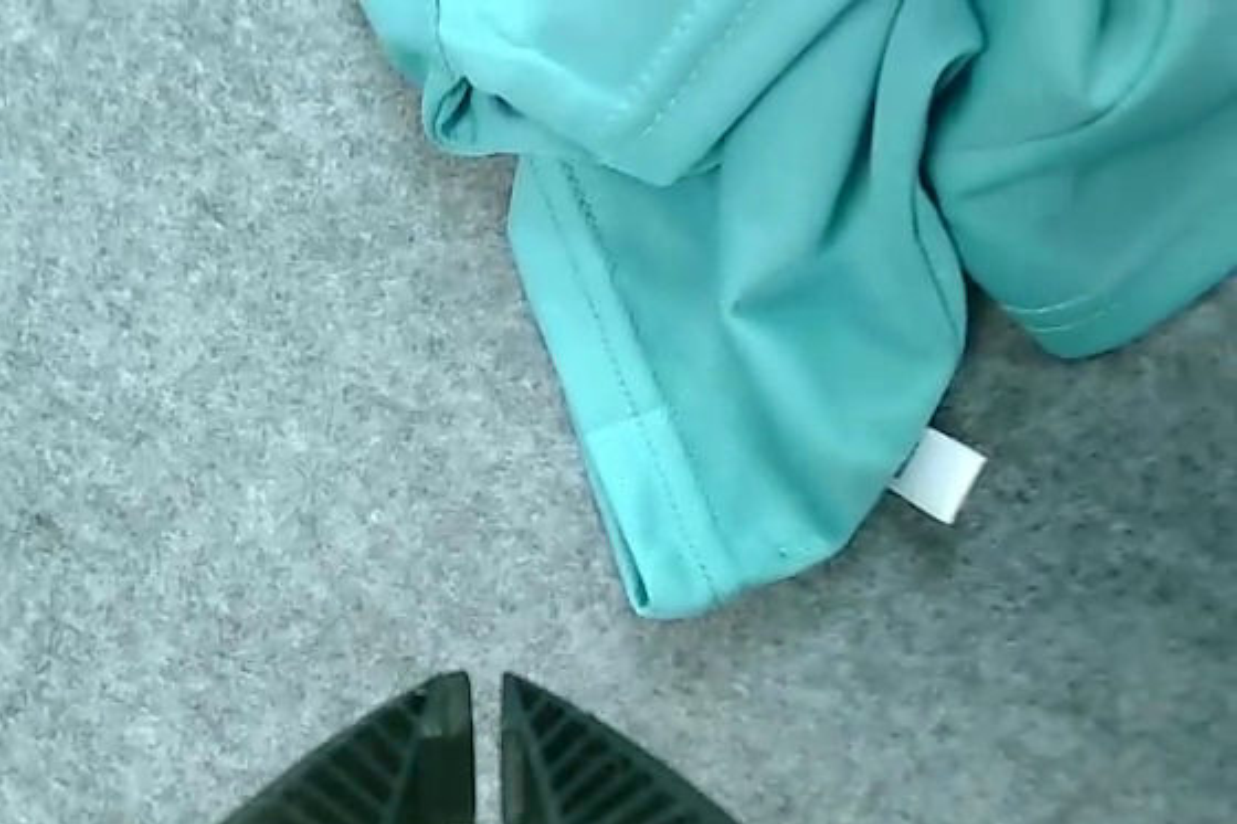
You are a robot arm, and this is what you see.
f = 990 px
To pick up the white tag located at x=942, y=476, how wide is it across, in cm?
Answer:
1.2 cm.
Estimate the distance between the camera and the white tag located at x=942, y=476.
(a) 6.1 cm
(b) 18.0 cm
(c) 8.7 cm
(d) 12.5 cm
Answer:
(b)
